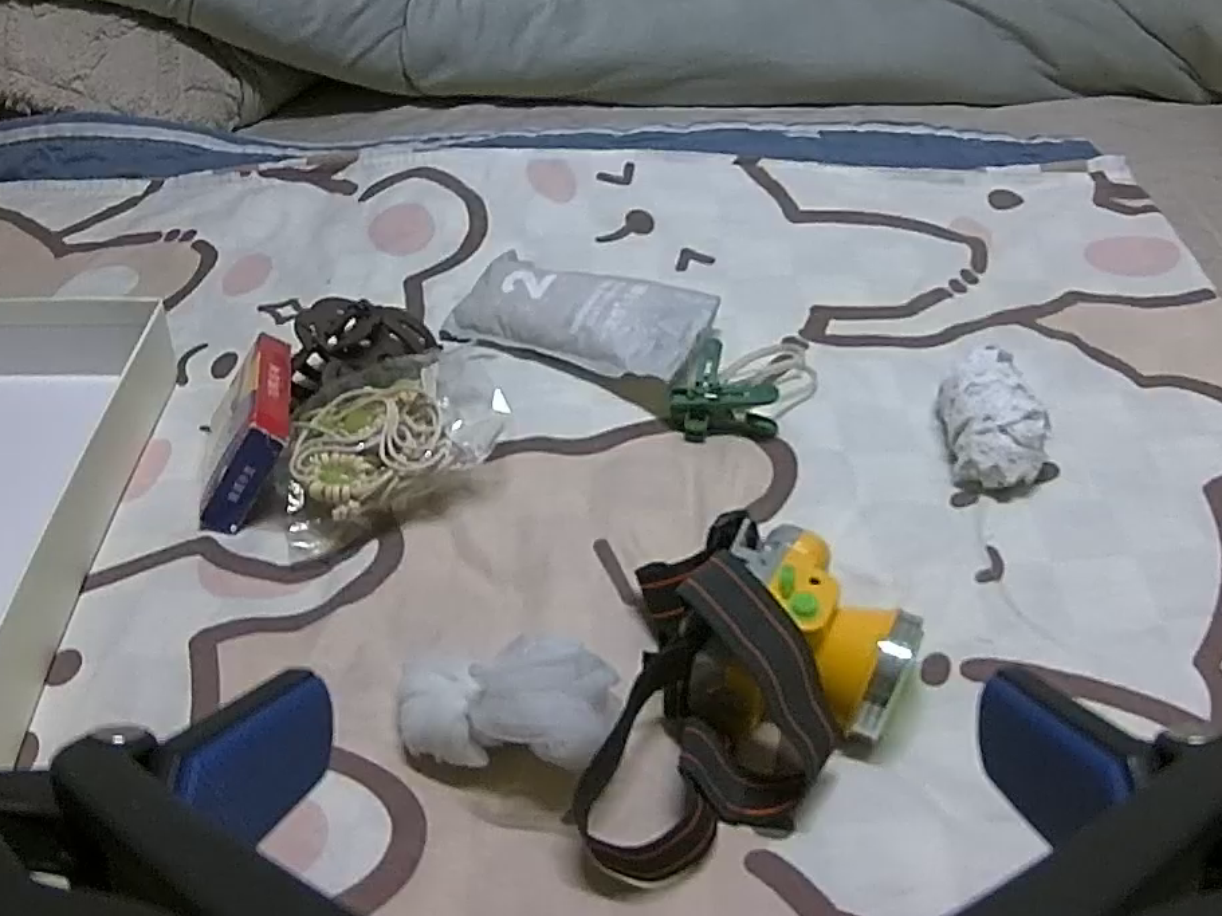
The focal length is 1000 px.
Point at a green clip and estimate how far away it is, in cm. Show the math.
Pixel: (706, 404)
Edge pixels: (681, 371), (766, 439)
Size in pixels = √((766 − 681)² + (439 − 371)²) = 109 px
Actual size ≈ 5.3 cm
Distance = focal length × actual size / size in pixels = 1000 × 5.3 / 109 = 48.6 cm
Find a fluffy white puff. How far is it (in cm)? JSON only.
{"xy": [542, 695], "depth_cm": 31.7}
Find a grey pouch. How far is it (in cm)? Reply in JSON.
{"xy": [609, 326], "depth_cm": 50.4}
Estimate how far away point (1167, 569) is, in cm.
39.8
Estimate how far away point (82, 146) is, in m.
0.669
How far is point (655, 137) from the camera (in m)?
0.711
